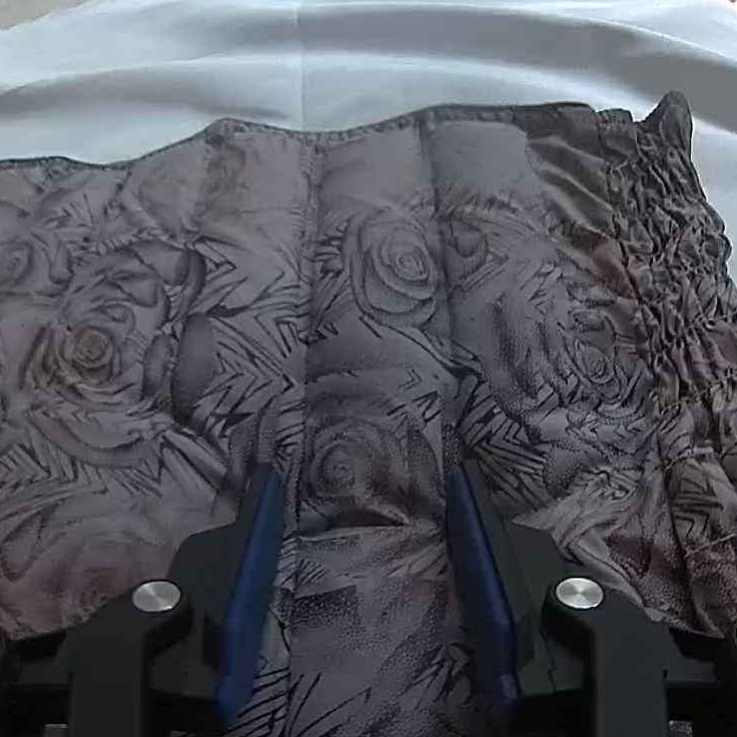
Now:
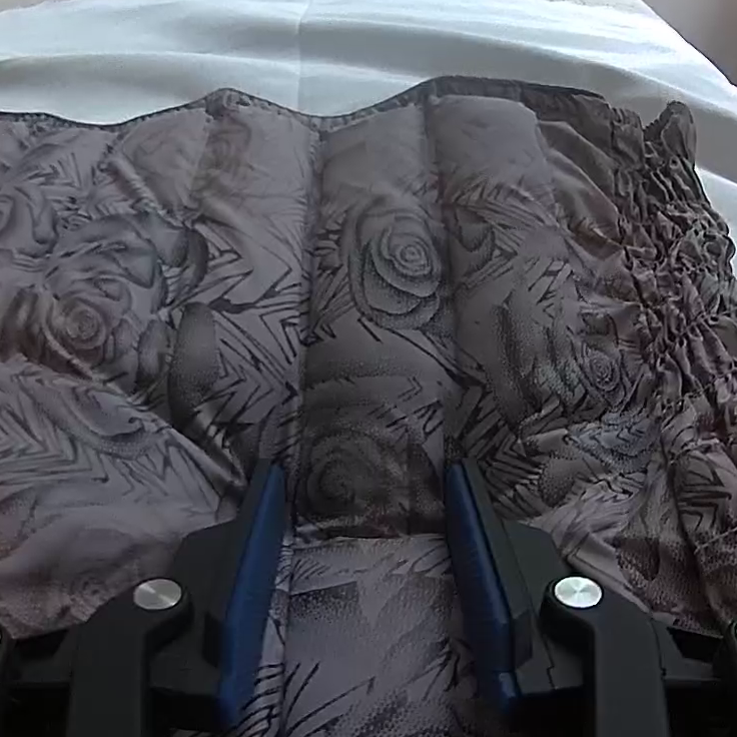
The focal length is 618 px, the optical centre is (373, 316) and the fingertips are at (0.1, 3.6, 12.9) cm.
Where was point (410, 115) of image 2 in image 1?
[406, 138]
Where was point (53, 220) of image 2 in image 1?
[68, 260]
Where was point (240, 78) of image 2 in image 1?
[244, 82]
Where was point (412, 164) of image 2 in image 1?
[409, 182]
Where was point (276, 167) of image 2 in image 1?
[271, 184]
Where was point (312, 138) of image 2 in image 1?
[308, 154]
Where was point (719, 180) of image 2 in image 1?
[728, 137]
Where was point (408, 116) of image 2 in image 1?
[404, 138]
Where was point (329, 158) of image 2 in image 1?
[328, 171]
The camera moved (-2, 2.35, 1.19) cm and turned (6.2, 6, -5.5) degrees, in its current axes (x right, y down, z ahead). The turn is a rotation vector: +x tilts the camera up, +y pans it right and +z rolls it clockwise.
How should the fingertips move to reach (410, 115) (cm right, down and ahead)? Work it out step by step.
Same point in image 1: (406, 138)
Lens distortion: small
With the camera's turn undone = (406, 138) rotated by (-6.2, -6, 5.5) degrees = (355, 209)
Shift in y = 209 − 115 = 94 px
Pixels from centre = 209 − 316 = -107 px
Depth = (focal length × move down − pixels from centre × move ahead) ÷ shift = (618 × 2.35 − (-107) × 1.19) ÷ 94 = (1452.3 − (-127.33)) ÷ 94 = 1579.63 ÷ 94 = 16.8 cm
Right of the camera ≈ 1.0 cm
Down from the camera ≈ -5.7 cm
From the fingertips = (right, down, depth) − fingertips = (1.0, -5.7, 16.8) − (0.1, 3.6, 12.9) = (0.9, -9.3, 3.9) cm
Is that point where the fingertips would close? no
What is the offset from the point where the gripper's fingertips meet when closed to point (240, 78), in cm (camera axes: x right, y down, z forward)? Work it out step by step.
Same point in image 1: (244, 82)
Lens distortion: large, but it has little effect on this depth
With the camera's turn undone = (244, 82) rotated by (-6.2, -6, 5.5) degrees = (201, 137)
Shift in y = 137 − 78 = 59 px
Pixels from centre = 137 − 316 = -179 px
Depth = (focal length × move down − pixels from centre × move ahead) ÷ shift = (618 × 2.35 − (-179) × 1.19) ÷ 59 = (1452.3 − (-213.01)) ÷ 59 = 1665.31 ÷ 59 = 28.2 cm
Right of the camera ≈ -6.5 cm
Down from the camera ≈ -11.6 cm
From the fingertips = (right, down, depth) − fingertips = (-6.5, -11.6, 28.2) − (0.1, 3.6, 12.9) = (-6.6, -15.2, 15.3) cm
Is that point where the fingertips would close? no
